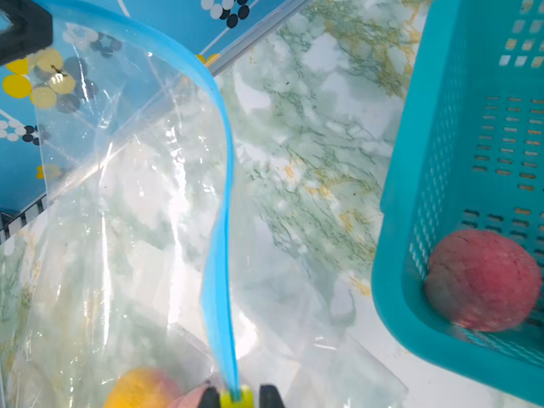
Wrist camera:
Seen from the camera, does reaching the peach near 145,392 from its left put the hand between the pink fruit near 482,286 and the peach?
No.

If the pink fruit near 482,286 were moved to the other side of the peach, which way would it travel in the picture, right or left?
Left.

